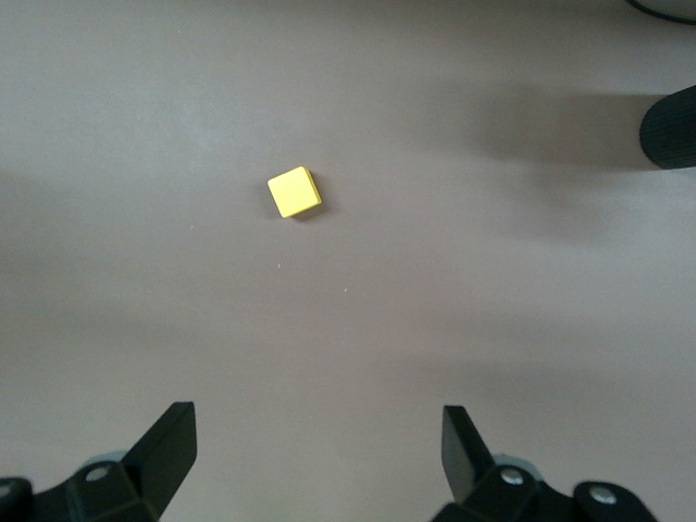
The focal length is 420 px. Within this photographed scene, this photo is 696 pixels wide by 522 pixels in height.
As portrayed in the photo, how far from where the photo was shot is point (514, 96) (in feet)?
1.776

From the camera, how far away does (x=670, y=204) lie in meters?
0.554

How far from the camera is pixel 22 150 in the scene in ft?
1.865

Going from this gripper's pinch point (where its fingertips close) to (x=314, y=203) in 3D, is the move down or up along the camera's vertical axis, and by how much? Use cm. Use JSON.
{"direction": "up", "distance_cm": 13.2}

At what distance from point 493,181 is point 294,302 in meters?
0.315

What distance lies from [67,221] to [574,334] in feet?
2.369

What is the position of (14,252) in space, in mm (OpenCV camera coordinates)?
(-474, -14, 588)

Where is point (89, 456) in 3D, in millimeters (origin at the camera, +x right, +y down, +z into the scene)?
(-394, 292, 628)

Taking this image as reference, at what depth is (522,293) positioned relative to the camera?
0.576 m

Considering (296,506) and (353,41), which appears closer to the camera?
(353,41)

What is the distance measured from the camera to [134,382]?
2.001ft

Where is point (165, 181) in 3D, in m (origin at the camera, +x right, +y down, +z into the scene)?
(-0.251, -0.111, 0.569)

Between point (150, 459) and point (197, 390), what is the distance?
53.8cm

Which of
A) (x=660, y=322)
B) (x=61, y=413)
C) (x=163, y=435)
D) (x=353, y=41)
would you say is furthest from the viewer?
(x=61, y=413)

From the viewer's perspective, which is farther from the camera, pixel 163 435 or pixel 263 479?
pixel 263 479

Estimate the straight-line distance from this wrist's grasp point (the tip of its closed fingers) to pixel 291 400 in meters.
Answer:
0.471

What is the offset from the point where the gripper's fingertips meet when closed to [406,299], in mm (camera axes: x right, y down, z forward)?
(87, -9, 418)

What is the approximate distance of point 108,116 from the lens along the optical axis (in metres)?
0.559

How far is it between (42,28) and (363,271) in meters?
0.527

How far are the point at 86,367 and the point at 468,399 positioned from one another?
1.821 ft

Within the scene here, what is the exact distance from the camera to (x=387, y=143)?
21.81 inches

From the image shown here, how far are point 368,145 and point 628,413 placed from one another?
0.527 metres

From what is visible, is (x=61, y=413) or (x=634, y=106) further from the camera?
(x=61, y=413)

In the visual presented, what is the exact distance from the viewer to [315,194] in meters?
0.520

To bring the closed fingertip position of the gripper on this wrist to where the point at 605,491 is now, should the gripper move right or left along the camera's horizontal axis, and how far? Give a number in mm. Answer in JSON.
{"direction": "right", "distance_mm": 69}

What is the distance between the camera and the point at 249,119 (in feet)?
1.819

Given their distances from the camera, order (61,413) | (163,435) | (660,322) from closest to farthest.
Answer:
(163,435), (660,322), (61,413)
